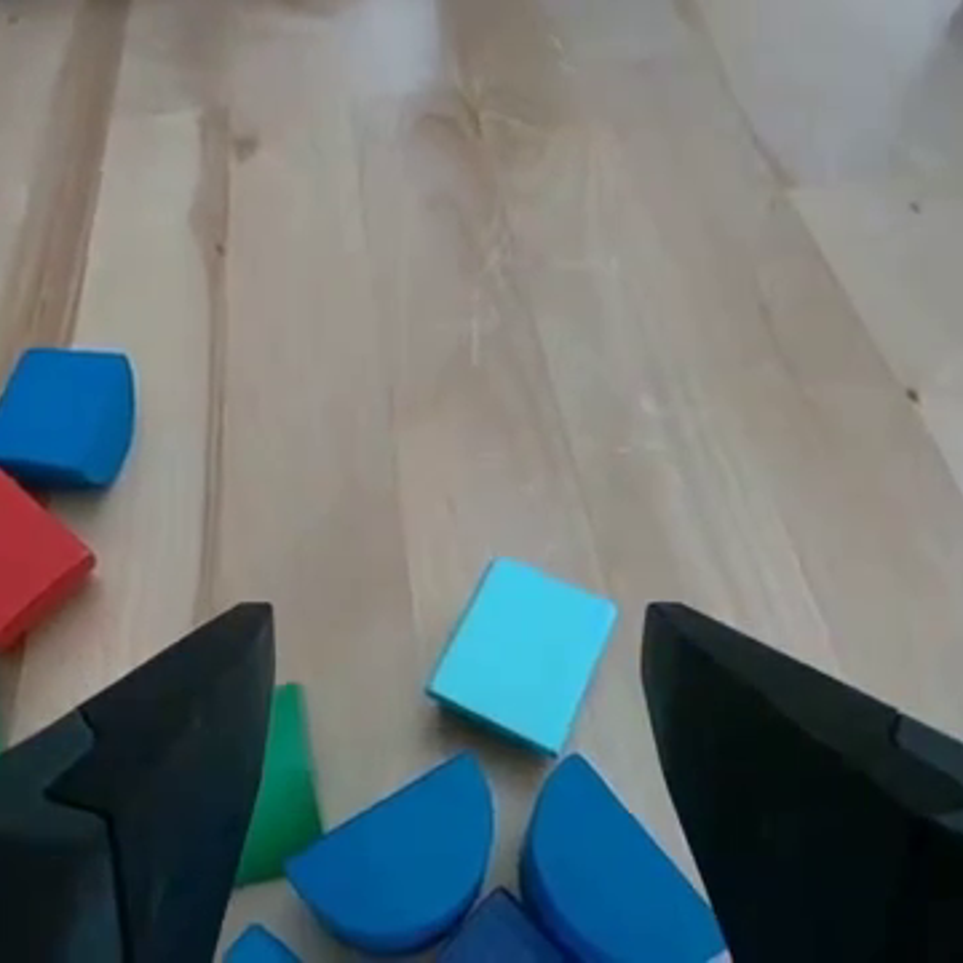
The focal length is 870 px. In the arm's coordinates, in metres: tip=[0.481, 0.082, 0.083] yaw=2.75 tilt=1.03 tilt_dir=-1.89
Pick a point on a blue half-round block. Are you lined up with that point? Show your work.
Blue half-round block: pixel (386, 878)
Spot straight below the gripper: (474, 790)
Gap right in the picture ≈ -0.016 m
Gap up in the picture ≈ -0.014 m
Picture right, in the arm's axes = (cos(yaw), sin(yaw)) = (cos(2.75), sin(2.75)) = (-0.924, 0.382)
Picture up, in the arm's axes = (-sin(yaw), cos(yaw)) = (-0.382, -0.924)
Move = gap right · picture right + gap up · picture up = -0.016 · (-0.924, 0.382) + (-0.014) · (-0.382, -0.924) = (0.020, 0.007) m
Target = tip + move = (0.481, 0.082) + (0.020, 0.007) = (0.501, 0.089) m
Distance to move = √(0.020² + 0.007²) = 0.021 m
Lined up (within 0.02 m)? 0.021 ≥ 0.02, so no
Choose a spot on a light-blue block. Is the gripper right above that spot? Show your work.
Light-blue block: pixel (512, 678)
Spot straight below the gripper: (474, 790)
Gap right in the picture ≈ 0.010 m
Gap up in the picture ≈ 0.027 m
Picture right, in the arm's axes = (cos(yaw), sin(yaw)) = (cos(2.75), sin(2.75)) = (-0.924, 0.382)
Picture up, in the arm's axes = (-sin(yaw), cos(yaw)) = (-0.382, -0.924)
Move = gap right · picture right + gap up · picture up = 0.010 · (-0.924, 0.382) + 0.027 · (-0.382, -0.924) = (-0.020, -0.021) m
Target = tip + move = (0.481, 0.082) + (-0.020, -0.021) = (0.461, 0.061) m
Distance to move = √((-0.020)² + (-0.021)²) = 0.029 m
Lined up (within 0.02 m)? 0.029 ≥ 0.02, so no
